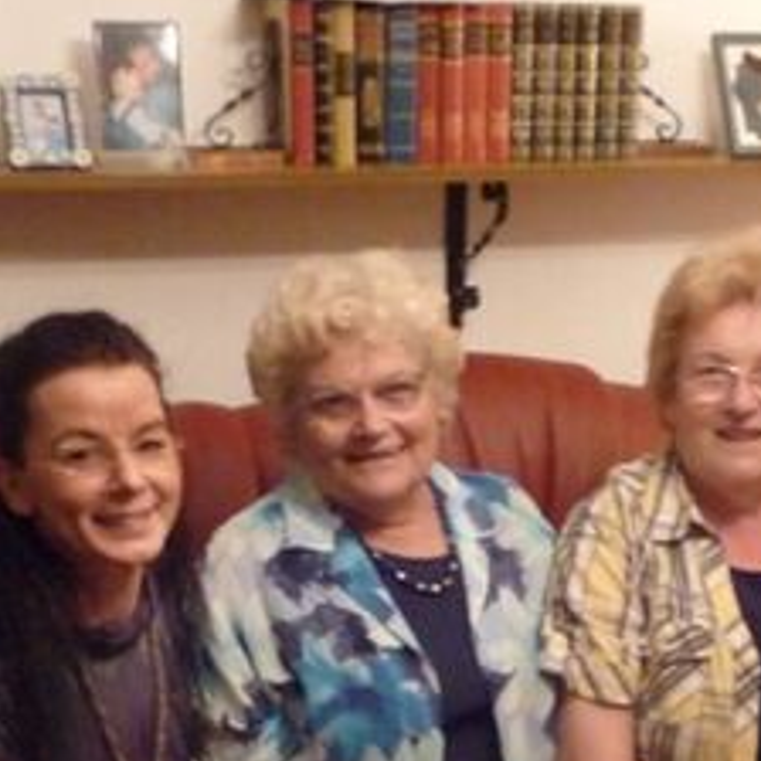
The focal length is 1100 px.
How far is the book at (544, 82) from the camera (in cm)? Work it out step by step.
Edge pixels: (547, 4), (544, 161)
True span: about 22.1 cm
Apparent span = sqrt((547 - 544)^2 + (161 - 4)^2) = 157 px
Depth = focal length * true span / apparent span = 1100 * 22.1 / 157 = 154.8 cm
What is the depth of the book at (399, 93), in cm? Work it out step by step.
Edge pixels: (403, 5), (401, 163)
True span: about 21.7 cm
Apparent span = sqrt((403 - 401)^2 + (163 - 5)^2) = 158 px
Depth = focal length * true span / apparent span = 1100 * 21.7 / 158 = 151.1 cm
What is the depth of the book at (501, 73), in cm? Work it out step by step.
Edge pixels: (500, 3), (499, 164)
True span: about 22.5 cm
Apparent span = sqrt((500 - 499)^2 + (164 - 3)^2) = 161 px
Depth = focal length * true span / apparent span = 1100 * 22.5 / 161 = 153.7 cm
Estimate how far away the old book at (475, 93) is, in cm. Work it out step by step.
Edge pixels: (476, 4), (475, 163)
True span: about 22.1 cm
Apparent span = sqrt((476 - 475)^2 + (163 - 4)^2) = 159 px
Depth = focal length * true span / apparent span = 1100 * 22.1 / 159 = 152.9 cm
